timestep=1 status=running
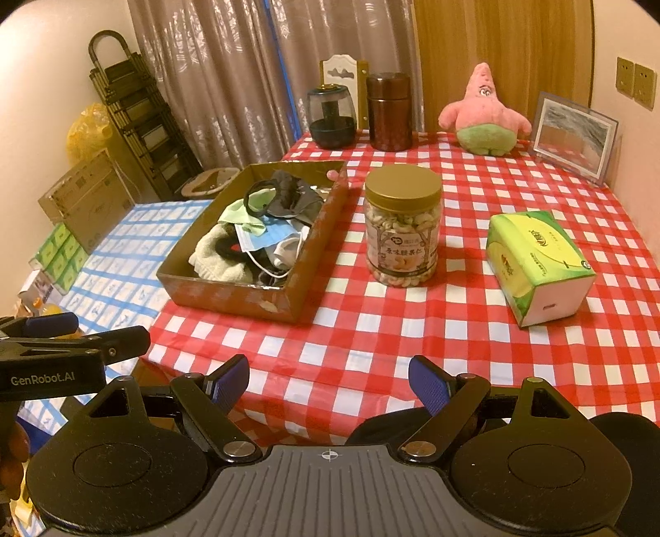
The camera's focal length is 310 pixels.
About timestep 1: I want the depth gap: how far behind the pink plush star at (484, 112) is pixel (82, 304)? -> 0.412 metres
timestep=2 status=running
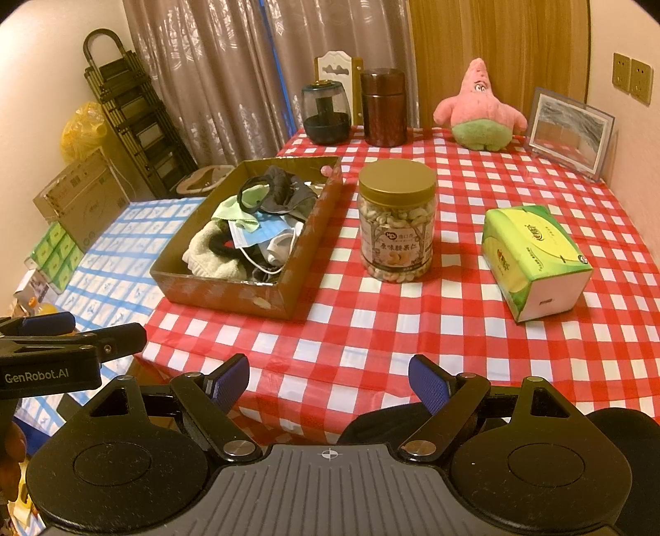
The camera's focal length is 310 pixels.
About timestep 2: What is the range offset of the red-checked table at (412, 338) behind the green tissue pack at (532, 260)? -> 0.065 metres
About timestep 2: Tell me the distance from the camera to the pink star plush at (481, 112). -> 0.568 metres
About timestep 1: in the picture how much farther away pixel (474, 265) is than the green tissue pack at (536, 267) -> 0.132 metres
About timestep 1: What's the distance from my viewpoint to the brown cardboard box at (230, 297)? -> 0.389 metres
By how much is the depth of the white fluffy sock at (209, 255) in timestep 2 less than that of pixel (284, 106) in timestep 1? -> 1.230 metres
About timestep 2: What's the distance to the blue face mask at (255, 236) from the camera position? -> 0.419 metres
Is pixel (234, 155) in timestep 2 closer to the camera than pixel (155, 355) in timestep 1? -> no
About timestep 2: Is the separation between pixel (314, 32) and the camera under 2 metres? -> yes
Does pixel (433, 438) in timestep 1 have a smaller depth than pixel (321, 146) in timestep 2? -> yes
